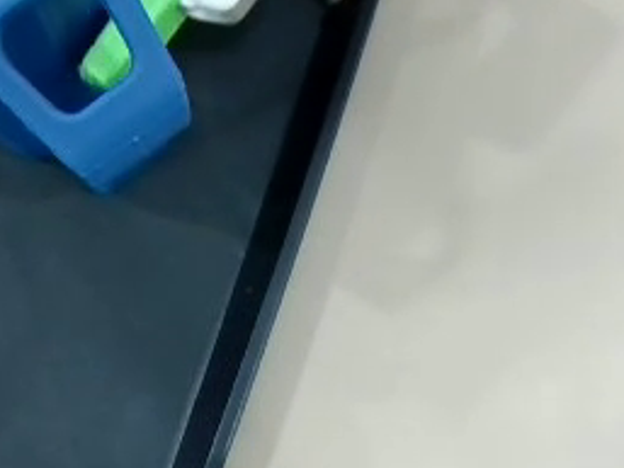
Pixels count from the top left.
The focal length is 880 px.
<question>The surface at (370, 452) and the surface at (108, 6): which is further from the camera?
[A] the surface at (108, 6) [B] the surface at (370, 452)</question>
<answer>[B]</answer>
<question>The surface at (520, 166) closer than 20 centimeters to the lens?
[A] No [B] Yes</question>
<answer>[A]</answer>
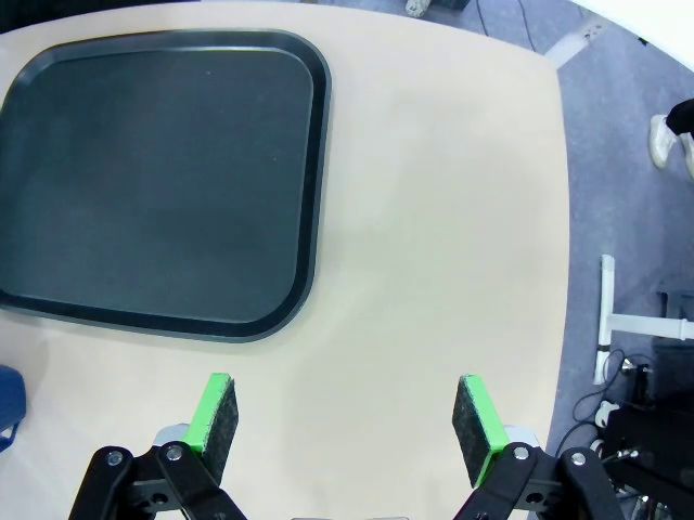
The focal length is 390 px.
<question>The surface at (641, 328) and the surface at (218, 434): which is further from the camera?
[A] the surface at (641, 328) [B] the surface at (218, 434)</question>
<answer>[A]</answer>
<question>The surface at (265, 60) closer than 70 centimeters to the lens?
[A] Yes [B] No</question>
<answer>[A]</answer>
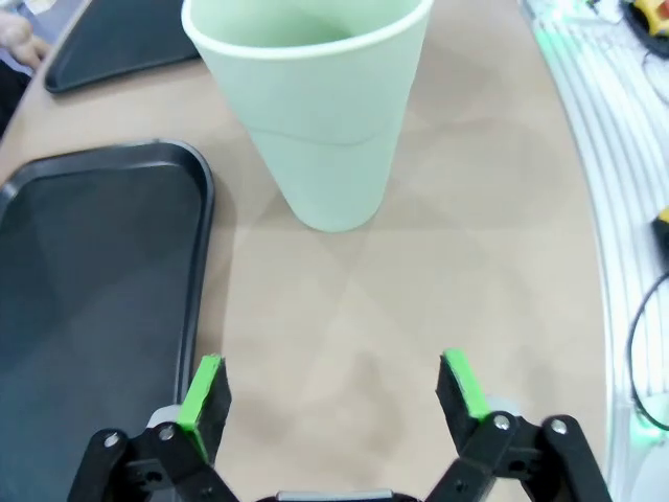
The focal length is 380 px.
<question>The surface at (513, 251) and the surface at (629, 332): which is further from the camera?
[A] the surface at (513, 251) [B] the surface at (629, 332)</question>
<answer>[B]</answer>
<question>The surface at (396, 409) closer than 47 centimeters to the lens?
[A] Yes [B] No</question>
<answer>[A]</answer>
